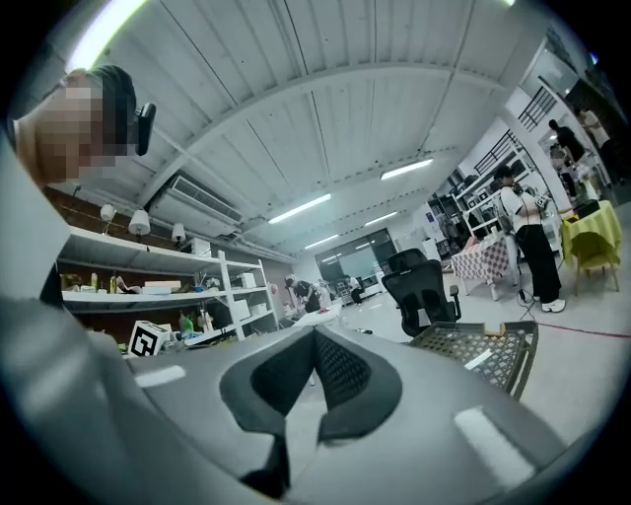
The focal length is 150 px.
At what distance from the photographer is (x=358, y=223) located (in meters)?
5.17

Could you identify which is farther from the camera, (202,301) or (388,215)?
(388,215)

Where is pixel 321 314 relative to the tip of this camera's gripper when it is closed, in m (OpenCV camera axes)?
(0.096, 0.824, 1.858)

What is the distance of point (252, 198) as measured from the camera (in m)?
2.40

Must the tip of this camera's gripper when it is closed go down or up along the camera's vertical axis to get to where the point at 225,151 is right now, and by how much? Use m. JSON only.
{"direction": "up", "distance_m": 1.247}

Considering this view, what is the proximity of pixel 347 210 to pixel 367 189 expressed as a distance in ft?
3.09

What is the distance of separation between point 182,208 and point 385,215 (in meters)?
5.43

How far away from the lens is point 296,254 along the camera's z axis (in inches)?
224.67

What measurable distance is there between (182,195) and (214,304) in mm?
1535

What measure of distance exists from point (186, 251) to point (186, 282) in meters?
0.48

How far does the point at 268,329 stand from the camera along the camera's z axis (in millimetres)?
2476

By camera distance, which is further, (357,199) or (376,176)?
(357,199)

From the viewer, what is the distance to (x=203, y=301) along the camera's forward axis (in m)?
1.80

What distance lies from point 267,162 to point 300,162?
489mm

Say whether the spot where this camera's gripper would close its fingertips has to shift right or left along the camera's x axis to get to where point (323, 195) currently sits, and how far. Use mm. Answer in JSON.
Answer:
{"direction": "right", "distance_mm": 149}

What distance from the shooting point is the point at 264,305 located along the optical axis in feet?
7.91

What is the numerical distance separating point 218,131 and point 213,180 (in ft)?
2.97

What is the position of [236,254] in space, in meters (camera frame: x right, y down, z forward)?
(-1.866, 0.088, 3.235)

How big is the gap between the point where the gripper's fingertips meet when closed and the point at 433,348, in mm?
874

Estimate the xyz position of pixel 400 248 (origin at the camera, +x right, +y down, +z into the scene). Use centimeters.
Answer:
(336.0, -12.4, 535.7)

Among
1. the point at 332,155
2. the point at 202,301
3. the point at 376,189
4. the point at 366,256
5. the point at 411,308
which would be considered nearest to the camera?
the point at 411,308

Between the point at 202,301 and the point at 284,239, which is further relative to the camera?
the point at 284,239

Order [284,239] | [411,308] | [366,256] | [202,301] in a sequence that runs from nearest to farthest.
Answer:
[411,308]
[202,301]
[284,239]
[366,256]

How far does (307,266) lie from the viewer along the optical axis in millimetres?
5525

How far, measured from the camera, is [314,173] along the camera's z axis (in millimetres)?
2338

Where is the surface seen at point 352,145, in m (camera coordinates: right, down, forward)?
(0.572, -1.638, 1.970)

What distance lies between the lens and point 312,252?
5.62 m
